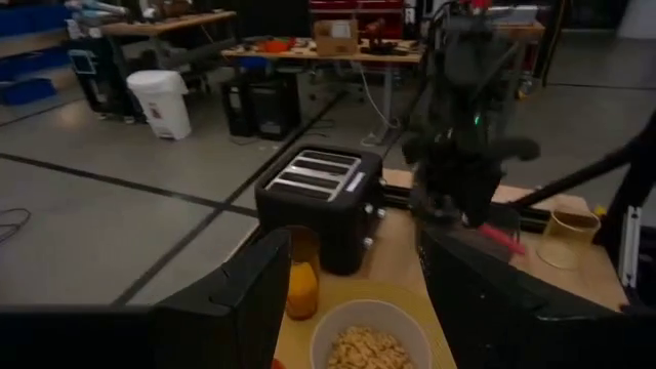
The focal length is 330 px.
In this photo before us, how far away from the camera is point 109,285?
177.4 centimetres

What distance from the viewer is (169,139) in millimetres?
3408

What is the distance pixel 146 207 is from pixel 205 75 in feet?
7.683

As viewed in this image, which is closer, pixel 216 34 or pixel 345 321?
pixel 345 321

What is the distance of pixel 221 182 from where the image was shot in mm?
2676

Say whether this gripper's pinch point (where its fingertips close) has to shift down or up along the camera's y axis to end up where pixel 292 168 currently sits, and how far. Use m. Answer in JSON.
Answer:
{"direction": "up", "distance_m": 0.060}

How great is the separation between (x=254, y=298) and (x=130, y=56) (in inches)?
181.56

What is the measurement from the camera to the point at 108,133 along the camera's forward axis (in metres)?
3.568

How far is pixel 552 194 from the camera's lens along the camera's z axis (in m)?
0.706

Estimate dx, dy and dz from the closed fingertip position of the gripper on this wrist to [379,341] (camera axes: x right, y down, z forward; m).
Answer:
(0.067, 0.221, 0.403)

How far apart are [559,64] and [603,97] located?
1.543 m

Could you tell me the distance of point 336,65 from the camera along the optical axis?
401.5 centimetres

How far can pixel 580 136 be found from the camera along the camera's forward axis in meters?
3.057

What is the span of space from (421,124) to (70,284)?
2.146m

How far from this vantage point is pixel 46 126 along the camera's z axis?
12.296ft

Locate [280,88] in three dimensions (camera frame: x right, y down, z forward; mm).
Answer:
(-471, -929, 3126)

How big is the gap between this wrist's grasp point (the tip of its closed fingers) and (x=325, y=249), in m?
0.557

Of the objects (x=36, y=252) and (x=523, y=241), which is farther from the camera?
(x=36, y=252)

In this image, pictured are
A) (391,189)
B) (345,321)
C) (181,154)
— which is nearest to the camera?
(345,321)

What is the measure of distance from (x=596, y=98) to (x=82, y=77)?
5.922 m

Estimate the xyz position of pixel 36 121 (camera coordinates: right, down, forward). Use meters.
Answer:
(-3.471, -0.777, 3.877)

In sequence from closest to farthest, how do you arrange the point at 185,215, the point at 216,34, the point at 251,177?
the point at 185,215 → the point at 251,177 → the point at 216,34

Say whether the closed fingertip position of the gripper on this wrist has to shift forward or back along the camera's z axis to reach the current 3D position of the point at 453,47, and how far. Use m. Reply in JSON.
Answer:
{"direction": "forward", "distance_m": 0.256}

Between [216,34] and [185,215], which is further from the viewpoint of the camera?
[216,34]

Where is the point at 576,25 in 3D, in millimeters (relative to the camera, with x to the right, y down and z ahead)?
(3907, -2573, 5208)

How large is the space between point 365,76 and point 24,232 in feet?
10.941

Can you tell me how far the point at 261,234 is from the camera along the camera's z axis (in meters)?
0.768
